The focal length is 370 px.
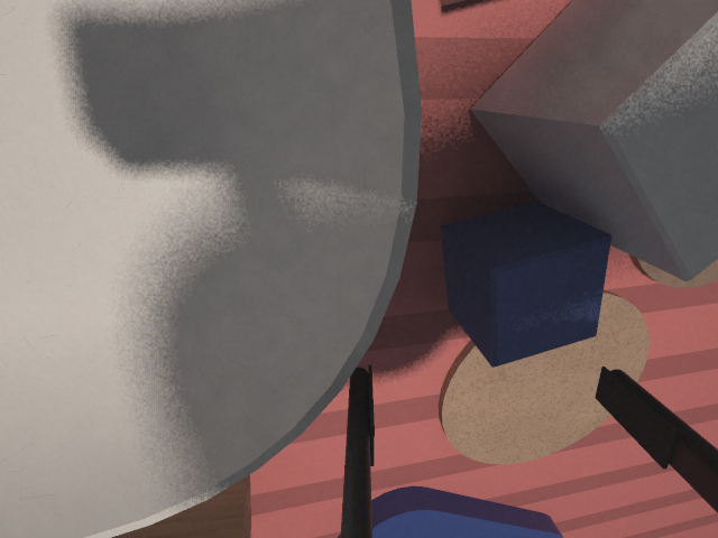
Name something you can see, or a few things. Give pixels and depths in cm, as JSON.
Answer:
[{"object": "block", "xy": [524, 279], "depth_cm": 9.6}, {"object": "coaster", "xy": [539, 391], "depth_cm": 16.7}]

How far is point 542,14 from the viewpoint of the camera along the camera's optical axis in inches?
3.96

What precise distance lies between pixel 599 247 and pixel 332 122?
0.076m

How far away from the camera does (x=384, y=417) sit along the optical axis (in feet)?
0.525

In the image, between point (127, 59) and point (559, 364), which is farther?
point (559, 364)

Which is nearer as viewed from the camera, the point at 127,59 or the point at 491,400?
the point at 127,59

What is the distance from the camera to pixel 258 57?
0.078 meters

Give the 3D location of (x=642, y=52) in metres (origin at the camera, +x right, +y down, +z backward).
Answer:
(0.052, -0.040, -0.067)

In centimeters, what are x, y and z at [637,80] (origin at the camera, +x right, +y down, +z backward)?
(4.9, -3.3, -6.4)

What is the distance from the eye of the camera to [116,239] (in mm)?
101

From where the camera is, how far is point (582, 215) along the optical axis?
10.5 cm

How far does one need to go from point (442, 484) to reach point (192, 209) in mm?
182

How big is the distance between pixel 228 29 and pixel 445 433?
168 millimetres

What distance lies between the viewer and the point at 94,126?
0.289 feet

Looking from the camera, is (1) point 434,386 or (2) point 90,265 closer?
(2) point 90,265

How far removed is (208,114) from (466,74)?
7.1 cm

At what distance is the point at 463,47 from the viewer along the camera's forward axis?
0.100 metres

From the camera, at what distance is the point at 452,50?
0.100m
